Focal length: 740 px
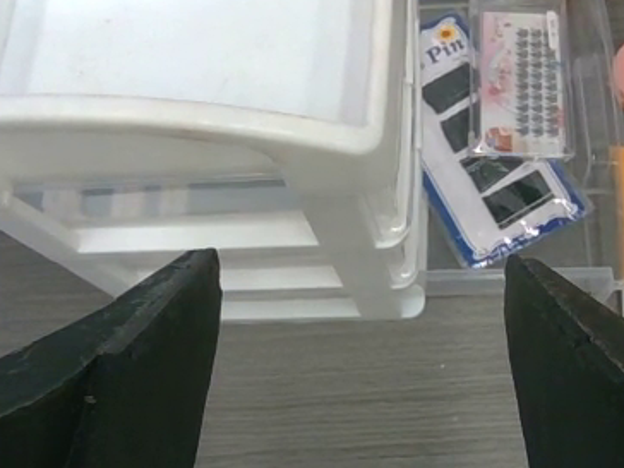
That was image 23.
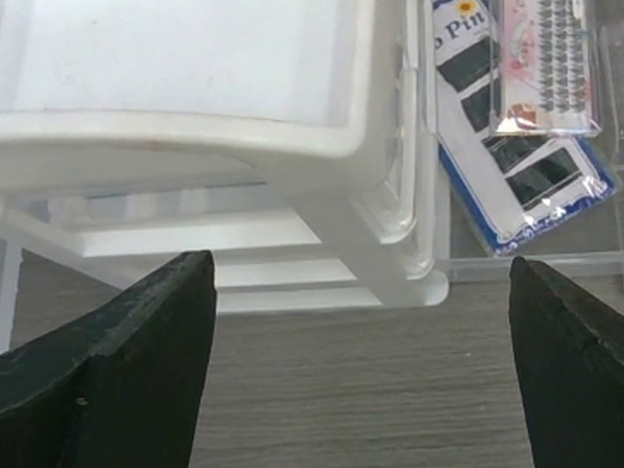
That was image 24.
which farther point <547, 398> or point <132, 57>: Point <132, 57>
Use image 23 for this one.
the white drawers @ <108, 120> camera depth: 8.6in
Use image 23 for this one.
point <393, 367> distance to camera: 17.1in
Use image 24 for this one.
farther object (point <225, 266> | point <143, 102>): Point <225, 266>
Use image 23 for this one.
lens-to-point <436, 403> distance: 16.6in
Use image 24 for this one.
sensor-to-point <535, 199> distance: 16.4in
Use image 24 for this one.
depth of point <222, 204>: 11.8in
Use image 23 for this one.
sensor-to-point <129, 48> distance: 11.4in
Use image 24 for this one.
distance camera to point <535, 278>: 4.9in
